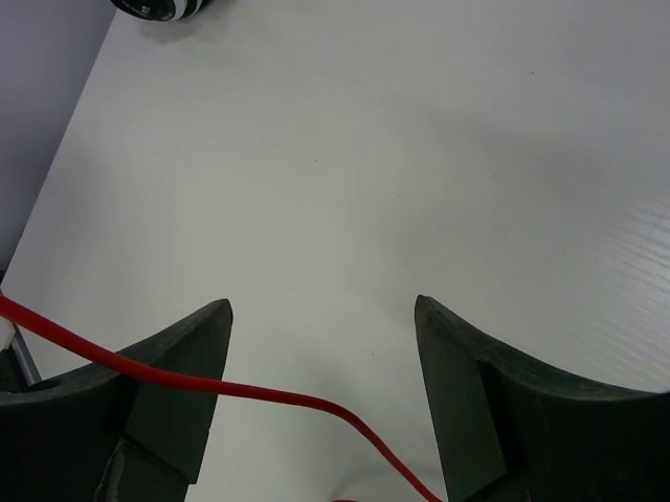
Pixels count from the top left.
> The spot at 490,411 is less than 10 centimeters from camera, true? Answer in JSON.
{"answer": true}
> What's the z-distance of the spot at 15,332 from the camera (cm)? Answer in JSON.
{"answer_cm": 51.3}
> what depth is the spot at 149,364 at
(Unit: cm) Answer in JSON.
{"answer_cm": 8.7}
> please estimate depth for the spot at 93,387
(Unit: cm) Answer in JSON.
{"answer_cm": 7.1}
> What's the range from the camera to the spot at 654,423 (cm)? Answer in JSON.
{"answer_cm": 4.1}
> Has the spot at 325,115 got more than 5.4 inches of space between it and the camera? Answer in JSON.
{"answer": true}
